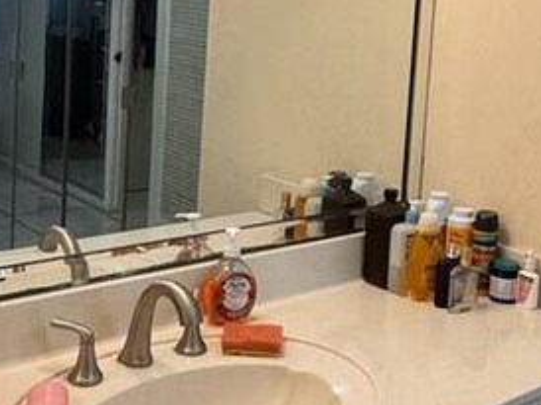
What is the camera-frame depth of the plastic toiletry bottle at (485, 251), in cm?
177.7
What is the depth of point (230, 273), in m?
1.575
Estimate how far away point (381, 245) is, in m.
1.843
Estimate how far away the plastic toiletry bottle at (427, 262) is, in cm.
176.7
